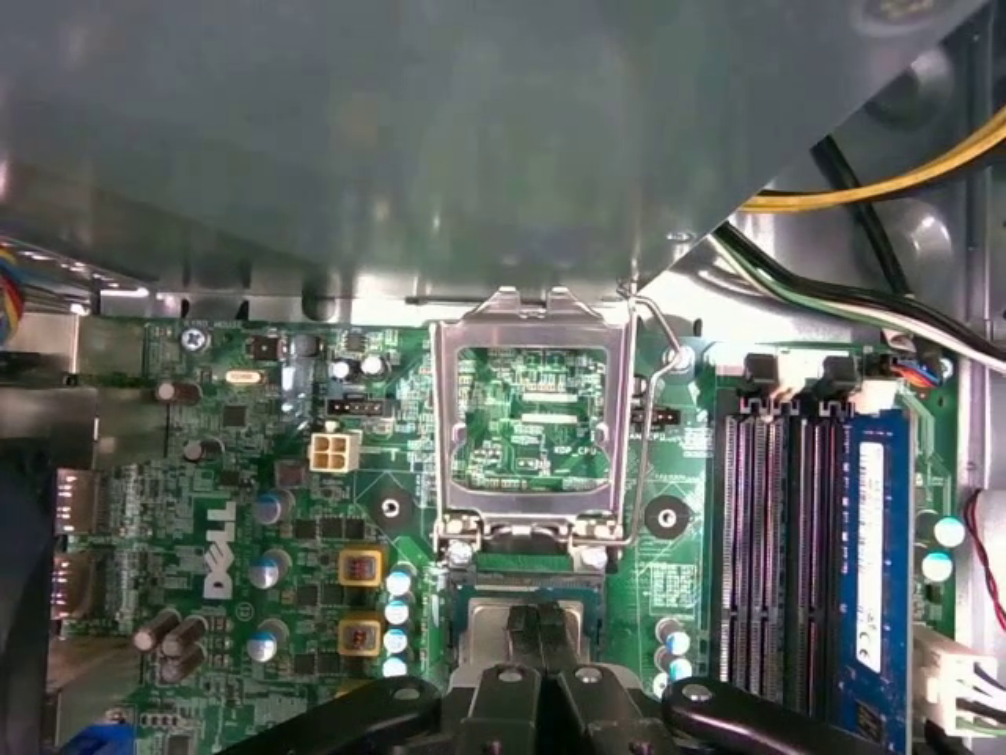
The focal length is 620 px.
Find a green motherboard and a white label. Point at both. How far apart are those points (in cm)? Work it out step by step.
Green motherboard: at (179, 538), depth ~ 17.1 cm
White label: at (871, 452), depth ~ 15.1 cm
Gap in the image plane ~ 18.2 cm
Depth gap = 17.1 - 15.1 = 2.0 cm
Total distance = sqrt(gap in the image plane**2 + depth gap**2) = sqrt(18.2**2 + 2.0**2) = 18.3 cm
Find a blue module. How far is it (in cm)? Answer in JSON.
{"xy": [874, 578], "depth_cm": 14.8}
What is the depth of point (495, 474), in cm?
17.2
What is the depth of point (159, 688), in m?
0.169
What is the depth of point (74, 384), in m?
0.145
